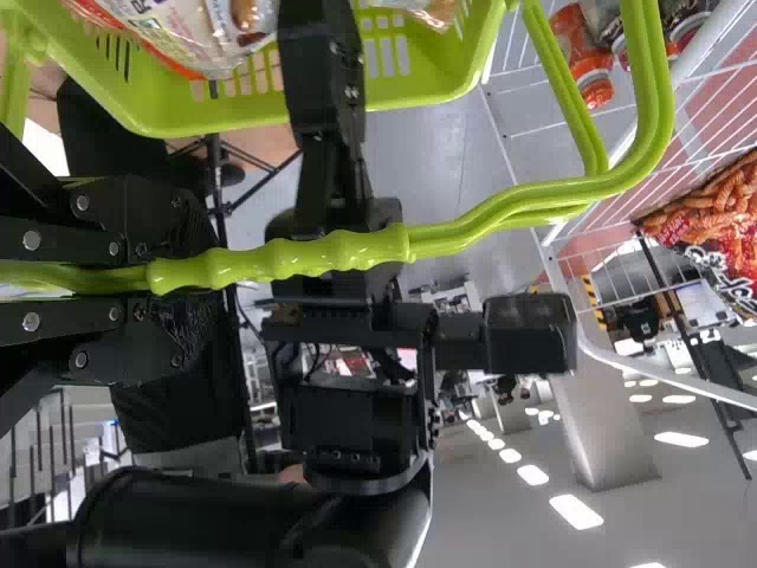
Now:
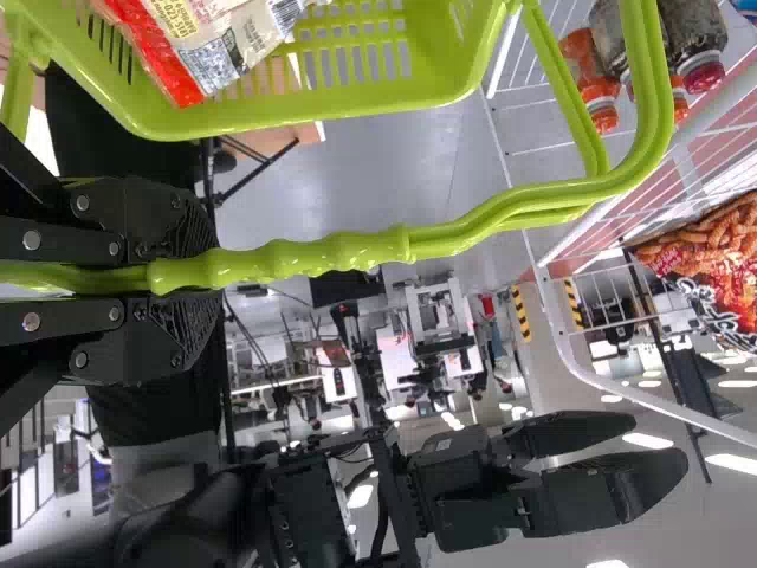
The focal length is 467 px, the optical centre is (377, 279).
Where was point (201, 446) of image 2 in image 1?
[223, 455]
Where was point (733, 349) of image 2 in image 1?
[752, 318]
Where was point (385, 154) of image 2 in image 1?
[391, 159]
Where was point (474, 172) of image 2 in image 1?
[483, 171]
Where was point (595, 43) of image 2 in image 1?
[585, 17]
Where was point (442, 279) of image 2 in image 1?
[458, 284]
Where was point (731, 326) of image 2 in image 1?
[745, 292]
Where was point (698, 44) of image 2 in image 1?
[689, 7]
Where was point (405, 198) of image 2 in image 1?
[415, 202]
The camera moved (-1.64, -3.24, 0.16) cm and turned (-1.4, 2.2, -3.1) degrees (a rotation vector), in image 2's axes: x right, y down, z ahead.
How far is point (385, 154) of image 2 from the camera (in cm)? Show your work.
In image 1: (391, 159)
Lens distortion: small
Corrected for the turn = (391, 159) rotated by (1.4, -2.2, 3.1) degrees = (380, 147)
Shift in y = 147 - 154 = -7 px, too small to triangulate
Depth by eye: about 211.4 cm
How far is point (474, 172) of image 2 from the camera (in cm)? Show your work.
In image 1: (483, 171)
Lens distortion: small
Corrected for the turn = (483, 171) rotated by (1.4, -2.2, 3.1) degrees = (471, 165)
Shift in y = 165 - 172 = -7 px, too small to triangulate
Depth by eye: about 248.8 cm
